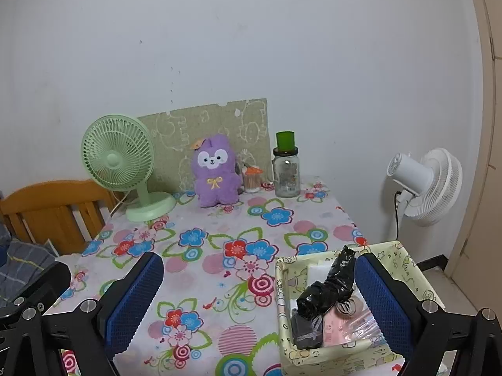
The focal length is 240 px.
Operator: Using depth, how far is the white fan seen at (430, 181) from the pale yellow patterned box seen at (341, 359) (cm)? Roughly is fine.
Robot: Looks like 71cm.
Operator: Judging by the image, how wide do you think the purple plush toy seen at (217, 183) is (cm)? Roughly is fine.
Robot: About 12cm.
Operator: Depth check: which is nearer the camera, the pale yellow patterned box seen at (341, 359) or the purple plush toy seen at (217, 183)?
Robot: The closer one is the pale yellow patterned box.
Operator: I want to know how far the white fan seen at (430, 181) is from the camera. In cm, please. Roughly is fine.
Robot: Approximately 66cm.
